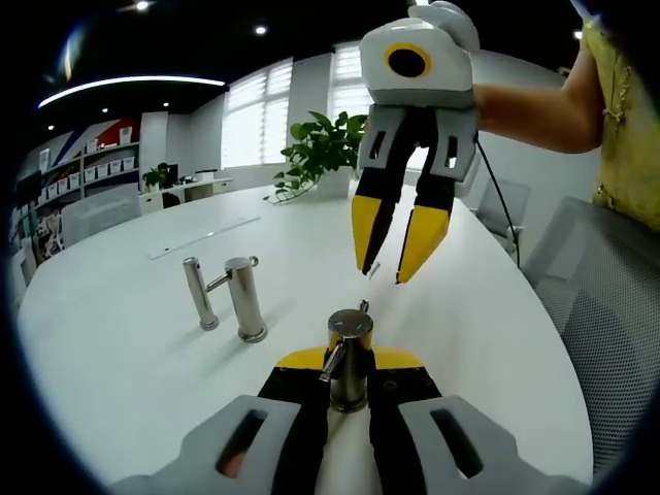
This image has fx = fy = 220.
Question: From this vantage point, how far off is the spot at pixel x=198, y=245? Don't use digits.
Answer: thirty-three centimetres

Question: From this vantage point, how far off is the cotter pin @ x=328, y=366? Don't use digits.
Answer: eight centimetres

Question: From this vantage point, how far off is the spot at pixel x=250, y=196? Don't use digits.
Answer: eighty-seven centimetres

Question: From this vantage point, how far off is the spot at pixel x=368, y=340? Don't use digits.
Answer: nine centimetres

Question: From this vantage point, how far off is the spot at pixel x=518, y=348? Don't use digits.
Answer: fourteen centimetres

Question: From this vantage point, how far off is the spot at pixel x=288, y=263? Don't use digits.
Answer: twenty-nine centimetres

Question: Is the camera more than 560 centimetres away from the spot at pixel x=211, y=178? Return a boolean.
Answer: false

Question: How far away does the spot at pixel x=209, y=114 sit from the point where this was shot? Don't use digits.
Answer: three hundred twenty-five centimetres

